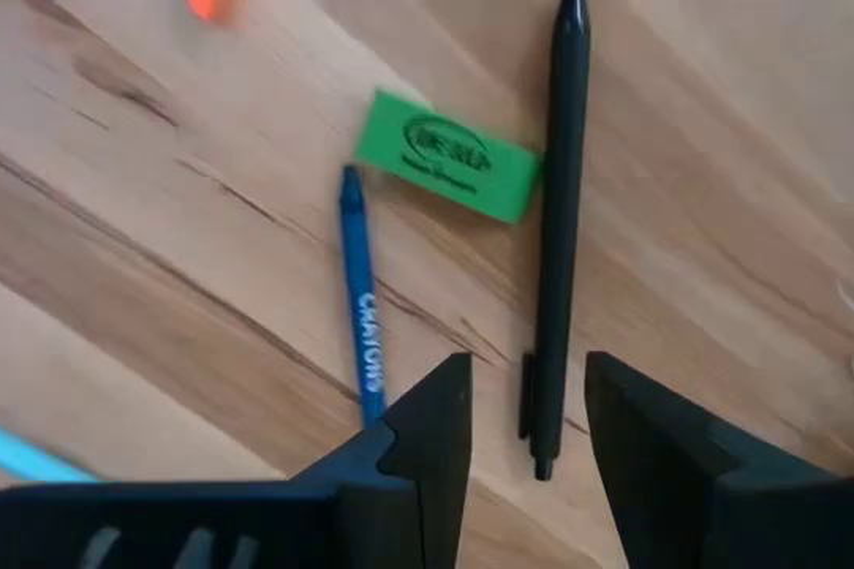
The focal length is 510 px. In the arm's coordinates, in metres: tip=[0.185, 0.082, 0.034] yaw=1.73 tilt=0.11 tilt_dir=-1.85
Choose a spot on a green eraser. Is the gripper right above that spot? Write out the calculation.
Green eraser: at (446, 155)
Spot straight below the gripper: (536, 301)
Offset right in the picture ≈ -0.026 m
Offset up in the picture ≈ 0.043 m
Picture right, in the arm's axes = (cos(yaw), sin(yaw)) = (cos(1.73), sin(1.73)) = (-0.159, 0.987)
Picture up, in the arm's axes = (-sin(yaw), cos(yaw)) = (-0.987, -0.159)
Move = offset right · picture right + offset up · picture up = -0.026 · (-0.159, 0.987) + 0.043 · (-0.987, -0.159) = (-0.038, -0.032) m
Target = tip + move = (0.185, 0.082) + (-0.038, -0.032) = (0.147, 0.050) m
Length of the move = √((-0.038)² + (-0.032)²) = 0.050 m
Lined up (within 0.02 m)? 0.050 ≥ 0.02, so no
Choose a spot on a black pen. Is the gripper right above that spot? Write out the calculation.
Black pen: at (557, 220)
Spot straight below the gripper: (536, 301)
Offset right in the picture ≈ 0.005 m
Offset up in the picture ≈ 0.025 m
Picture right, in the arm's axes = (cos(yaw), sin(yaw)) = (cos(1.73), sin(1.73)) = (-0.159, 0.987)
Picture up, in the arm's axes = (-sin(yaw), cos(yaw)) = (-0.987, -0.159)
Move = offset right · picture right + offset up · picture up = 0.005 · (-0.159, 0.987) + 0.025 · (-0.987, -0.159) = (-0.025, 0.001) m
Target = tip + move = (0.185, 0.082) + (-0.025, 0.001) = (0.160, 0.083) m
Length of the move = √((-0.025)² + 0.001²) = 0.025 m
Lined up (within 0.02 m)? 0.025 ≥ 0.02, so no
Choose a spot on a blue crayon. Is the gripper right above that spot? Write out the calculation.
Blue crayon: at (362, 308)
Spot straight below the gripper: (536, 301)
Offset right in the picture ≈ -0.052 m
Offset up in the picture ≈ -0.004 m
Picture right, in the arm's axes = (cos(yaw), sin(yaw)) = (cos(1.73), sin(1.73)) = (-0.159, 0.987)
Picture up, in the arm's axes = (-sin(yaw), cos(yaw)) = (-0.987, -0.159)
Move = offset right · picture right + offset up · picture up = -0.052 · (-0.159, 0.987) + (-0.004) · (-0.987, -0.159) = (0.012, -0.051) m
Target = tip + move = (0.185, 0.082) + (0.012, -0.051) = (0.197, 0.031) m
Length of the move = √(0.012² + (-0.051)²) = 0.052 m
Lined up (within 0.02 m)? 0.052 ≥ 0.02, so no
